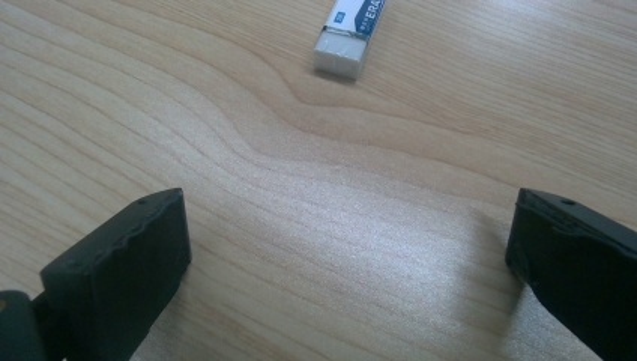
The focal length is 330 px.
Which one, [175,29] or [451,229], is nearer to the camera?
[451,229]

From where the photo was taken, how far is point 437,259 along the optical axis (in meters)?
0.097

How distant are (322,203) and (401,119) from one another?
0.042 metres

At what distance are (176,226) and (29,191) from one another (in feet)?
0.219

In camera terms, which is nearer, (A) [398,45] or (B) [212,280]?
(B) [212,280]

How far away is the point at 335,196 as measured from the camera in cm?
10.4

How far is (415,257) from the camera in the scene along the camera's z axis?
0.097 m

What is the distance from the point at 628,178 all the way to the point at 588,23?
7.0 centimetres

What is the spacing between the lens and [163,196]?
3.04 inches

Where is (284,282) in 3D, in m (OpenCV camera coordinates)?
(-0.010, 0.029, 0.094)

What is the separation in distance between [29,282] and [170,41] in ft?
0.314

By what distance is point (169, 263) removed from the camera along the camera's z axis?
2.94 inches

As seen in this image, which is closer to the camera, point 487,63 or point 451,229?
point 451,229

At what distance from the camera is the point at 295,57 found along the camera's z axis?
0.415 ft

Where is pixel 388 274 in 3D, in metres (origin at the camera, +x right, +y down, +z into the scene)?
(0.020, 0.027, 0.095)

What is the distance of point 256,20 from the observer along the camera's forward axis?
0.442ft

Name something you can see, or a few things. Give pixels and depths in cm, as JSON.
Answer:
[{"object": "eraser", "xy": [349, 33], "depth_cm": 11.7}]

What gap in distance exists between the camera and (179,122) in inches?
4.54
